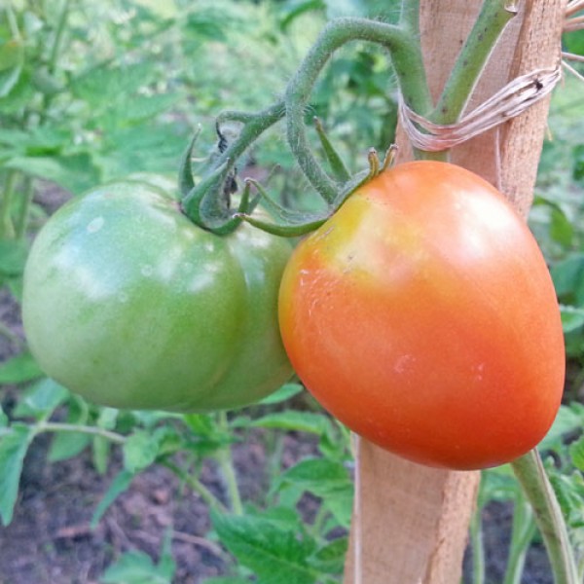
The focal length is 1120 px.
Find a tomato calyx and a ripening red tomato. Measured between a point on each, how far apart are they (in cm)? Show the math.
Tomato calyx: at (317, 218), depth: about 27.3 cm
Ripening red tomato: at (428, 319), depth: about 24.5 cm
Offset across the image: about 3.4 cm
Depth offset = 27.3 - 24.5 = 2.8 cm
Total distance = sqrt(offset across the image^2 + depth offset^2) = sqrt(3.4^2 + 2.8^2) = 4.4 cm
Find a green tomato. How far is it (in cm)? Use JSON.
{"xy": [155, 305], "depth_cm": 28.8}
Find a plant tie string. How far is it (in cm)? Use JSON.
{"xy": [483, 113], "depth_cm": 27.1}
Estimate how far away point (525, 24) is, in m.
0.28
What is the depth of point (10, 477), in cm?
38.5
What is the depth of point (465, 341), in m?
0.24
